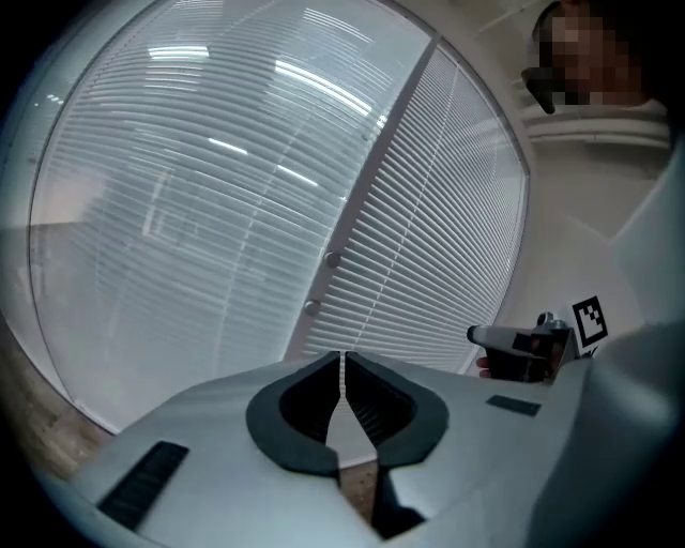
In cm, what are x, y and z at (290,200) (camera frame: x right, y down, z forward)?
(-10.1, -14.2, 28.9)

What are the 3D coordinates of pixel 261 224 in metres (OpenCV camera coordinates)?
(-0.153, -0.094, 0.281)

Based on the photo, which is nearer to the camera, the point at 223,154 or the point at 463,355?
the point at 223,154

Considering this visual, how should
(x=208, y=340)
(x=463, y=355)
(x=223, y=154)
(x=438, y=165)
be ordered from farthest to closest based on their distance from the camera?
(x=463, y=355) → (x=438, y=165) → (x=208, y=340) → (x=223, y=154)

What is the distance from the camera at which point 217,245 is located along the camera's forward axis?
260 millimetres

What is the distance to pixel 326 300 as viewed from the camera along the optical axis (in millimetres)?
368

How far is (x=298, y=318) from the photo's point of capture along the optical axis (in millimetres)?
348

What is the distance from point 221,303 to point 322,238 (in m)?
0.251

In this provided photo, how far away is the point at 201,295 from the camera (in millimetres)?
266

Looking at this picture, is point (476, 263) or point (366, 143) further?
point (476, 263)

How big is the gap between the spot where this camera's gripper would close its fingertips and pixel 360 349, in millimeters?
375

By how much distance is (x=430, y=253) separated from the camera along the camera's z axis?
0.456 meters

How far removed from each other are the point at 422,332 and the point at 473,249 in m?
0.388

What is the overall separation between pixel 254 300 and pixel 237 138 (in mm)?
325

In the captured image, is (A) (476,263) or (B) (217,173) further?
(A) (476,263)

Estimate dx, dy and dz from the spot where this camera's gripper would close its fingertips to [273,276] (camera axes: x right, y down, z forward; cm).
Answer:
(-14.7, -4.8, 20.1)

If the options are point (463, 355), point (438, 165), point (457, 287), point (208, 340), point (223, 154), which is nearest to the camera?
point (223, 154)

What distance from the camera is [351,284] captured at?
0.383 m

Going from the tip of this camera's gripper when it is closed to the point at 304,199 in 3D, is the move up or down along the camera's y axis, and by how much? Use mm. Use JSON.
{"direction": "up", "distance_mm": 200}

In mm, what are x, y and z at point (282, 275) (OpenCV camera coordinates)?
(-123, 3, 316)

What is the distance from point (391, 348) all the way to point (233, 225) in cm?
54.5

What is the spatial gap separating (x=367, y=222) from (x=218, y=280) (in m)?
0.340

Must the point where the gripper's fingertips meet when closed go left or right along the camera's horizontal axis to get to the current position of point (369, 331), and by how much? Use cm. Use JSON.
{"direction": "right", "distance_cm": 6.9}

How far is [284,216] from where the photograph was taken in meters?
0.292

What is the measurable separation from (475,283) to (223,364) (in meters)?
0.945

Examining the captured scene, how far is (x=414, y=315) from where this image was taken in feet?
1.617

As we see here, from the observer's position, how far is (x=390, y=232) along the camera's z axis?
389 millimetres
